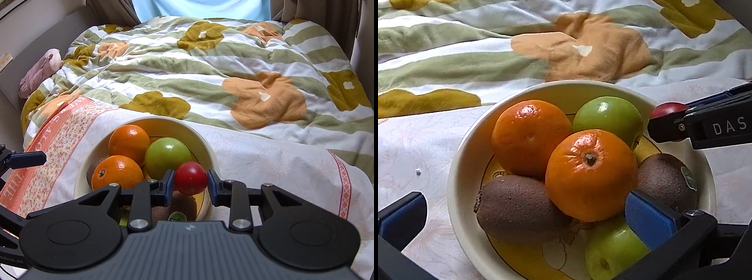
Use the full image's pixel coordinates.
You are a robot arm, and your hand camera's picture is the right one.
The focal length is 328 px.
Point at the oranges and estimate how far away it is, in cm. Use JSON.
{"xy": [590, 169], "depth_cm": 18.4}
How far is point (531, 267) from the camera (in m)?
0.214
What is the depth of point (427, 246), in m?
0.232
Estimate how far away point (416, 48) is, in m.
0.693
